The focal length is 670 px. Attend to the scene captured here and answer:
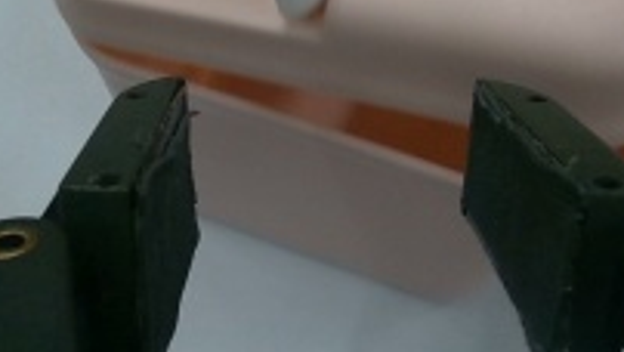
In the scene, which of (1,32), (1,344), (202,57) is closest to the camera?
(1,344)

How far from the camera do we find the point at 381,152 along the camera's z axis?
174 mm

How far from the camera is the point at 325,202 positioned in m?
0.222

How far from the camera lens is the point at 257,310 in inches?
10.84

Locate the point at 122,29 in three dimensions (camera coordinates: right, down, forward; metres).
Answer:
(-0.045, -0.035, 0.157)

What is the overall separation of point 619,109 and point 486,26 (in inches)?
1.18

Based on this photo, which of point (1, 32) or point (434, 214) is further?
point (1, 32)

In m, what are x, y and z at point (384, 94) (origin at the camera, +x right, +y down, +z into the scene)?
(0.016, -0.018, 0.145)

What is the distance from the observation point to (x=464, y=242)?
213 mm

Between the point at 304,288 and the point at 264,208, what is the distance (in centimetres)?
4.9

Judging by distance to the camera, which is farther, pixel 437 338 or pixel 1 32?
pixel 1 32

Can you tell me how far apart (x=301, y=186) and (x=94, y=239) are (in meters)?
0.142

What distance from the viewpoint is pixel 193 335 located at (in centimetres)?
27.0

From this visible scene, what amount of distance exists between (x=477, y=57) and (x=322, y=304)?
16.8 centimetres

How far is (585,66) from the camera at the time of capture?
0.124 metres

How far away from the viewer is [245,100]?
0.589 ft

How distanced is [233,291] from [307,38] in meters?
0.161

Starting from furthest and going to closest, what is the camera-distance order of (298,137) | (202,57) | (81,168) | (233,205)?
(233,205) → (298,137) → (202,57) → (81,168)

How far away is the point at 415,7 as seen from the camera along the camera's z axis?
129mm

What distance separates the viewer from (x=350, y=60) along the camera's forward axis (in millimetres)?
140

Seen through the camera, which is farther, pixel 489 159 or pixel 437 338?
pixel 437 338

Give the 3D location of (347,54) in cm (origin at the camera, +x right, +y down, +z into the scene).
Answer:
(0.7, -2.5, 13.9)
